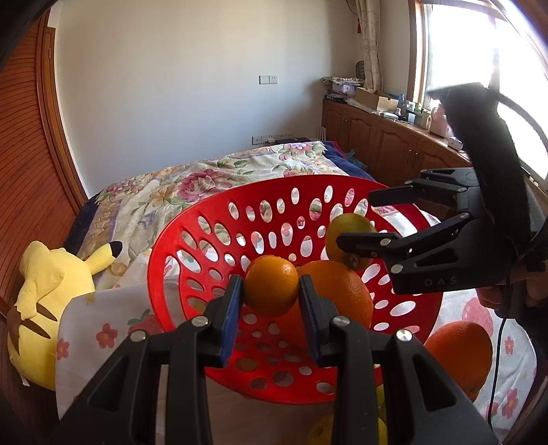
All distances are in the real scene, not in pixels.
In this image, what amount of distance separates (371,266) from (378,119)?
1563mm

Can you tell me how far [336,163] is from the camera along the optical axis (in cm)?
112.5

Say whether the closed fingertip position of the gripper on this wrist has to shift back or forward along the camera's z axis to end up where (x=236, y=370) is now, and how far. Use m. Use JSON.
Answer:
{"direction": "back", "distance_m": 0.023}

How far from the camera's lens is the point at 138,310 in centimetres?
20.3

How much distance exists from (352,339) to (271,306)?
51 millimetres

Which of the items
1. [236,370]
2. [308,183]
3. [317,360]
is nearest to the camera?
[317,360]

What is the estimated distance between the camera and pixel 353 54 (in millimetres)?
1547

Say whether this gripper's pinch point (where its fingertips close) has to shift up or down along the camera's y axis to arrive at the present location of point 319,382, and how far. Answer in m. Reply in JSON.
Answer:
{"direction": "down", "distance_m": 0.067}

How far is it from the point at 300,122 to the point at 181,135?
1172 millimetres

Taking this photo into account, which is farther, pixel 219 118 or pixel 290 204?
pixel 219 118

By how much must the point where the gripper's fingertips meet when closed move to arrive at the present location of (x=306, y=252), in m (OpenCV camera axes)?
(0.044, -0.002, 0.139)

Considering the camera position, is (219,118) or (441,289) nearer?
(441,289)

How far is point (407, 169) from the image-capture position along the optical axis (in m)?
1.223

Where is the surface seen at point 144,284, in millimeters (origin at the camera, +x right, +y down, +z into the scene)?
(-170, 76, 234)

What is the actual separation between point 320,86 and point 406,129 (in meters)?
1.069

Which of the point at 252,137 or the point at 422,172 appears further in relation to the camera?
the point at 252,137

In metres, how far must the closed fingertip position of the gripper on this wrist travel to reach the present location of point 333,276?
0.050

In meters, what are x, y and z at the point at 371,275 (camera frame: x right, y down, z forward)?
(0.111, 0.054, 0.212)

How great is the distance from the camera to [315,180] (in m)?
0.253

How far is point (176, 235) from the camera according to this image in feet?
0.568

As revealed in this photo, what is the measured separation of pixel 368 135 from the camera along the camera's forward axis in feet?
4.847

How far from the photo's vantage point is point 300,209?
26.2cm

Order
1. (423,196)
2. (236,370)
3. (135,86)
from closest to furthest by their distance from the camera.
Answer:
(236,370) → (423,196) → (135,86)

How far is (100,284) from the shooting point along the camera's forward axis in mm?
466

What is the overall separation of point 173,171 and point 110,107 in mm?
1087

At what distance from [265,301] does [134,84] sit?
6.430ft

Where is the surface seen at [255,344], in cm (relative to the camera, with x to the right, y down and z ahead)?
(-1.5, 10.2, 16.2)
